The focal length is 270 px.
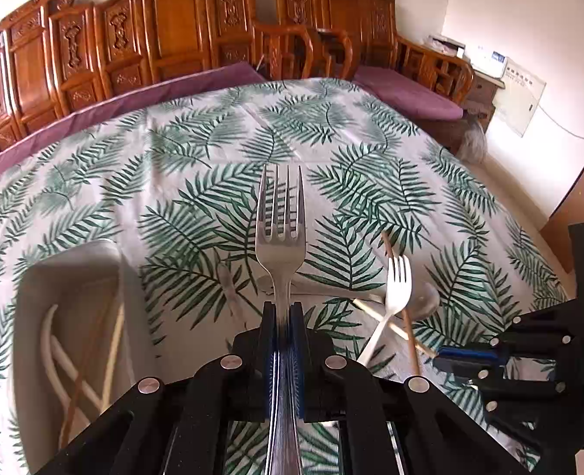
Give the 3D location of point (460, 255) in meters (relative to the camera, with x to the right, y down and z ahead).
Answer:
(0.199, 0.020, 0.269)

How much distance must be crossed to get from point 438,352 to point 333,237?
0.494 feet

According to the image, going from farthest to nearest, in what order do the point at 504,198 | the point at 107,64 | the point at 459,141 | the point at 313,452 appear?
the point at 504,198
the point at 459,141
the point at 107,64
the point at 313,452

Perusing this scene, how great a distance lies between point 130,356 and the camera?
12.8cm

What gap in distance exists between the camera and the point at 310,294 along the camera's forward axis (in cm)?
22.7

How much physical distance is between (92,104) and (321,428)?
1315 millimetres

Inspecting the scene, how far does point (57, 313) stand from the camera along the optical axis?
177mm

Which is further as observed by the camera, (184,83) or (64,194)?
(184,83)

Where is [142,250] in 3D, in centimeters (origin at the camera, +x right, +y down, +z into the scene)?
(-15.2, 1.2, 24.0)

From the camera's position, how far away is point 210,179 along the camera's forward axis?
12.38 inches

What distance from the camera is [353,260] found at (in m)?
0.254

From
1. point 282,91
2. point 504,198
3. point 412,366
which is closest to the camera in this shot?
point 412,366

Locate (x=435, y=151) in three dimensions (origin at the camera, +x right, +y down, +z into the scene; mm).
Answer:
(260, -156, 417)

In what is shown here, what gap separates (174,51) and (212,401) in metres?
1.235

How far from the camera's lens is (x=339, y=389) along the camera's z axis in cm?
7.1

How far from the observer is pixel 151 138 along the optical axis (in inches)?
14.64

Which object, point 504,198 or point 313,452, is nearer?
point 313,452

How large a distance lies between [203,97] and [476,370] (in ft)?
1.983

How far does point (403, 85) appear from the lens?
0.957 m

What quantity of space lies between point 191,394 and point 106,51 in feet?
4.175

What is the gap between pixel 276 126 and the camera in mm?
409

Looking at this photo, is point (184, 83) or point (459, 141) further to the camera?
point (459, 141)

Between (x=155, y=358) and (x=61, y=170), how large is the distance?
38.8 cm
